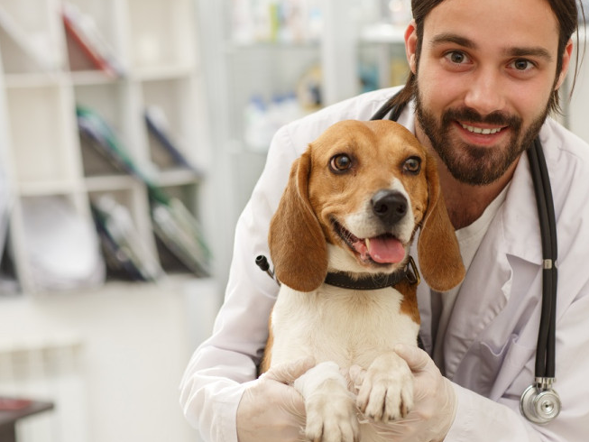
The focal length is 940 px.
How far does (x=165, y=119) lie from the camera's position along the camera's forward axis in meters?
3.90

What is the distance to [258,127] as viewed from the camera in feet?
11.8

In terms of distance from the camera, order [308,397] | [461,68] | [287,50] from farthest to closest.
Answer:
[287,50], [461,68], [308,397]

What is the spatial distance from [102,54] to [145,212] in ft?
2.07

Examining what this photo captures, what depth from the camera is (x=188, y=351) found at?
150 inches

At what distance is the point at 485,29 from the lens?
1383 mm

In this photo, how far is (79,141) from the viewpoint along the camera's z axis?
12.0 ft

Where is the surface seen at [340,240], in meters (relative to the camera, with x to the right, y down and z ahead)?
(0.06, 0.03, 1.31)

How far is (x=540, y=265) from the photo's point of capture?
4.96 feet

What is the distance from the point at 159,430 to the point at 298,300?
2656 mm

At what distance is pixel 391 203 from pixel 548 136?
0.51 meters

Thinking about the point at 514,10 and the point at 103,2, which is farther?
the point at 103,2

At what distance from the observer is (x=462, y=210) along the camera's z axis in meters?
1.64

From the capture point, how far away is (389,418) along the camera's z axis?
120 cm

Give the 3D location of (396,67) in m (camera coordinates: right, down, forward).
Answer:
(0.32, -0.48, 2.92)

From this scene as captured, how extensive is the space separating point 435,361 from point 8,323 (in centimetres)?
244

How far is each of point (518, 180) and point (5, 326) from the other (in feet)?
8.51

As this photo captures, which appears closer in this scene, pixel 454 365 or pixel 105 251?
pixel 454 365

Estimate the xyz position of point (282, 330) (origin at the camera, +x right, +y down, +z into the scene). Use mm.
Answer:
(-17, 160, 1376)

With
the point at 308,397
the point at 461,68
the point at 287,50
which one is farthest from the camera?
the point at 287,50

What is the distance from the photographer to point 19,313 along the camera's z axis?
12.0 ft

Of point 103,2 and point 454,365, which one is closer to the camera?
point 454,365

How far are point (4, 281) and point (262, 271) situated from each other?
2.37 meters
